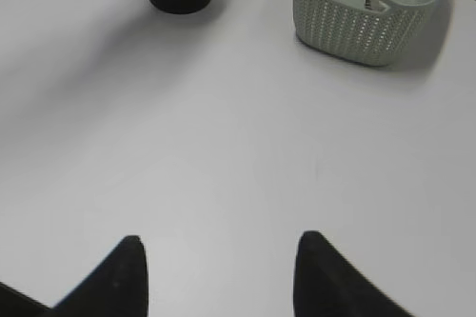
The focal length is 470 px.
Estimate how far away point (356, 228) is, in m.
0.397
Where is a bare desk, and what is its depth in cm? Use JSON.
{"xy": [227, 151], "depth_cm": 43.9}
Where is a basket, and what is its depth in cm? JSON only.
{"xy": [354, 29], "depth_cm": 47.8}
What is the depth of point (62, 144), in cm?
43.6
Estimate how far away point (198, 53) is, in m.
0.517
